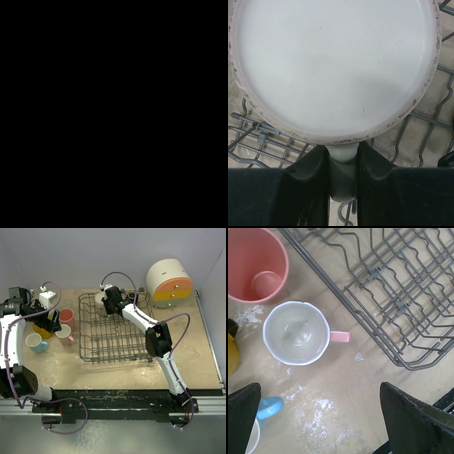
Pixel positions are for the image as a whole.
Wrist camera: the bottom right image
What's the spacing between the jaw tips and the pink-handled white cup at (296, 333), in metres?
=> Approx. 0.224 m
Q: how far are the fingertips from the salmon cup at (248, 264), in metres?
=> Approx. 0.247 m
